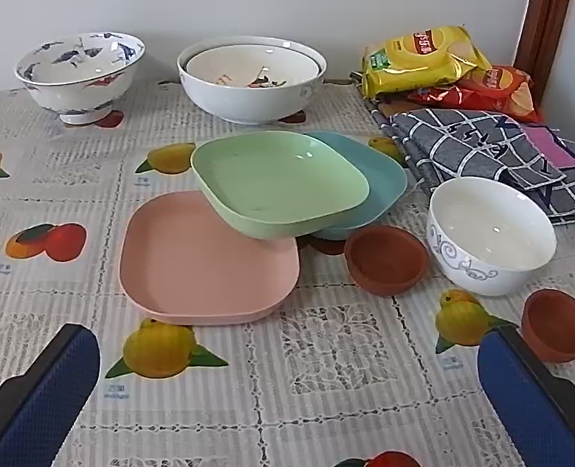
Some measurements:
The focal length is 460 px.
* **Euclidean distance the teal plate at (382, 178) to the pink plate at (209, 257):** 20.4 centimetres
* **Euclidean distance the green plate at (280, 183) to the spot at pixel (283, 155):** 3.5 centimetres
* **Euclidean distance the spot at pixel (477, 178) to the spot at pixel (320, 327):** 21.1 centimetres
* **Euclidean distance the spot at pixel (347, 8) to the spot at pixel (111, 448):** 66.3 centimetres
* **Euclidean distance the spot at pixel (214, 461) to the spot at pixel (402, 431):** 12.7 centimetres
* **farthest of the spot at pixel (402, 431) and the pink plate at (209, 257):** the pink plate at (209, 257)
